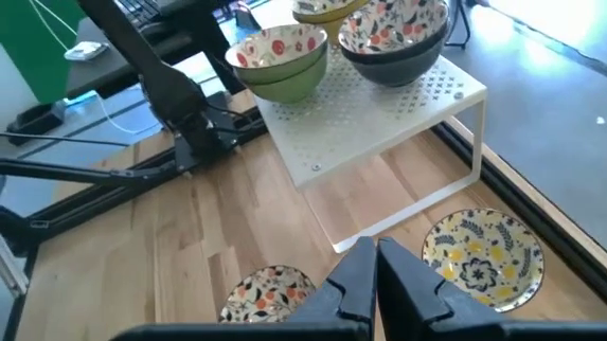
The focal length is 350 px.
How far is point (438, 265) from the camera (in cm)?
39.4
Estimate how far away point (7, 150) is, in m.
2.72
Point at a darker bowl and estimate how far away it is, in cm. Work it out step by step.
Location: (392, 74)
Opposite edges: (364, 77), (437, 58)
Span in the image = √((437 − 364)² + (77 − 58)²) = 75 px
Real span ≈ 7.8 cm
Depth = focal length × real span / span in the image = 350 × 7.8 / 75 = 36.4 cm
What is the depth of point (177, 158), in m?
0.65
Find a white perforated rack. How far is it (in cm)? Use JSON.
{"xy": [358, 117], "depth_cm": 39.1}
